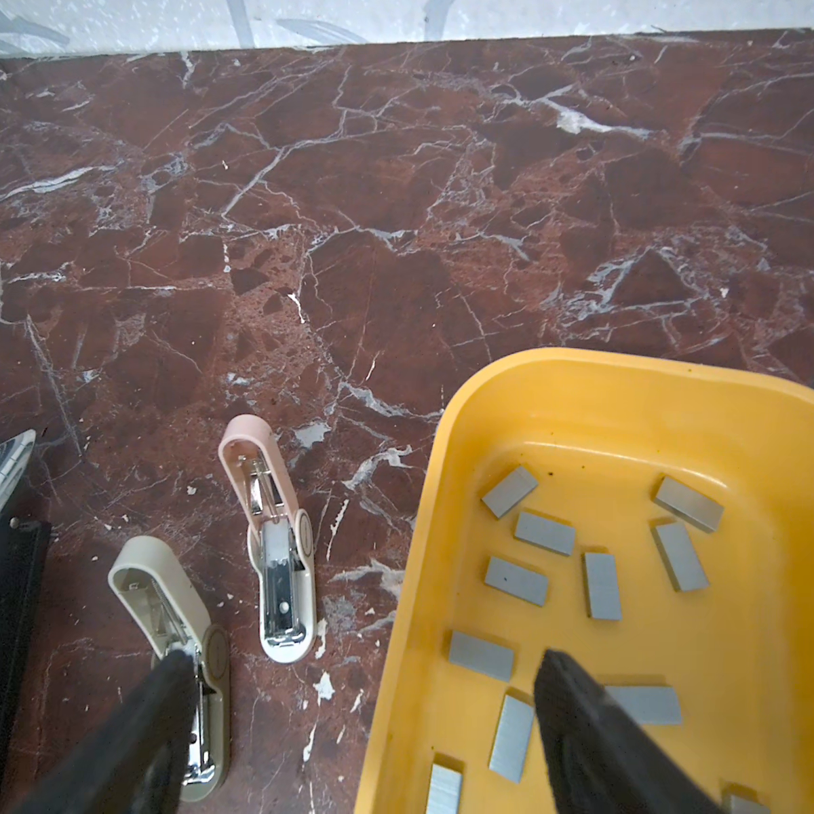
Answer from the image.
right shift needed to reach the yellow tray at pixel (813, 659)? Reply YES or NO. YES
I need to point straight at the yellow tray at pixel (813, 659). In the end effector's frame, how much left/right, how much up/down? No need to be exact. Shift 0.18 m right and 0.07 m down.
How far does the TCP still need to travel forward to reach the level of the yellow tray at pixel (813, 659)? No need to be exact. 0.05 m from the fingertips.
